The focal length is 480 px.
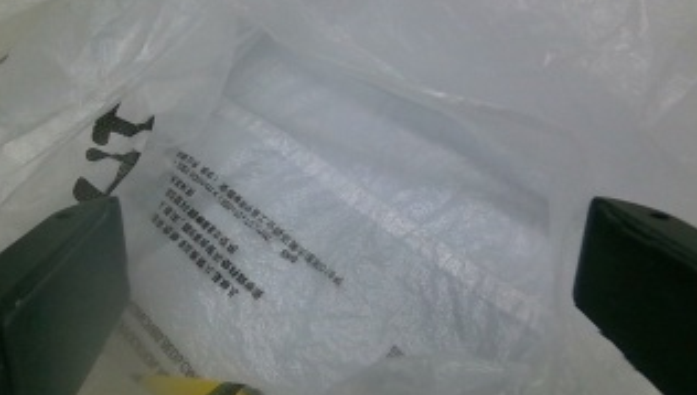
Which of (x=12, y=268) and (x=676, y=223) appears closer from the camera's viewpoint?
(x=12, y=268)

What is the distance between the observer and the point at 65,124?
0.15 meters

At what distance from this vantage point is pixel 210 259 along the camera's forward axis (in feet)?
0.54

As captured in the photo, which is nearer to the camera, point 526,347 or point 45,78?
point 526,347

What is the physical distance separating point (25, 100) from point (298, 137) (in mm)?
138

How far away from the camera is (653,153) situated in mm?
167

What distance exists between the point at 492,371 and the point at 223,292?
0.09 m

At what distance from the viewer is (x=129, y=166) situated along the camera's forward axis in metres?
0.15

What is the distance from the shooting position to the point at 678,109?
6.76 inches

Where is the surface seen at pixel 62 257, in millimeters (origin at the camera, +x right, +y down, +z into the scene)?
(-42, 9, 67)

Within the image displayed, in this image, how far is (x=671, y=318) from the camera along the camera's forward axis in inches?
3.03

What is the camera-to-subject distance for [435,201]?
16.8 centimetres

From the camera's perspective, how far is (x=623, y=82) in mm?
178

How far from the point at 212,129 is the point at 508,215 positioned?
0.12 metres

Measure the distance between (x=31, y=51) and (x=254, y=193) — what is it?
156 mm

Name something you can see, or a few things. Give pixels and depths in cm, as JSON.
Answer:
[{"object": "yellow wrapper", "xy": [199, 393], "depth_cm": 12.9}]

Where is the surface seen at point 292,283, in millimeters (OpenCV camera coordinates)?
(-19, 28, 158)

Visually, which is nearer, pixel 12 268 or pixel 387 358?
pixel 12 268
